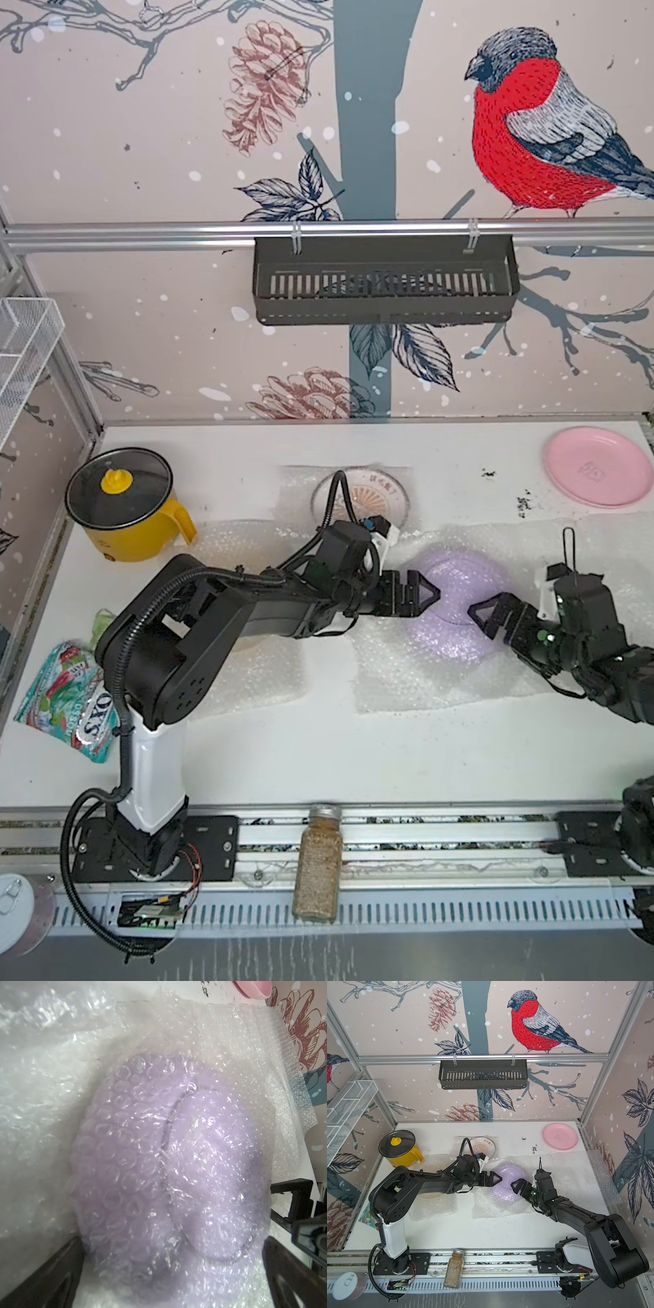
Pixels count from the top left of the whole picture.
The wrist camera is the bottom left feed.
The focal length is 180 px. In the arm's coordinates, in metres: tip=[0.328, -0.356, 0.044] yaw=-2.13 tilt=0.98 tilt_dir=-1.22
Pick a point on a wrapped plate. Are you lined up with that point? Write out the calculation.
Wrapped plate: at (165, 1165)
Spot straight below the gripper: (171, 1244)
Error right in the image ~ -0.006 m
Error up in the image ~ 0.038 m
Image right, in the arm's axes = (cos(yaw), sin(yaw)) = (cos(-2.13), sin(-2.13)) = (-0.531, -0.848)
Image up, in the arm's axes = (-sin(yaw), cos(yaw)) = (0.848, -0.531)
Move = error right * image right + error up * image up = -0.006 * (-0.531, -0.848) + 0.038 * (0.848, -0.531) = (0.035, -0.015) m
Target = tip + move = (0.328, -0.356) + (0.035, -0.015) = (0.363, -0.371) m
Length of the move = sqrt(0.035**2 + (-0.015)**2) = 0.038 m
Lined up (within 0.02 m)? 0.038 >= 0.02, so no
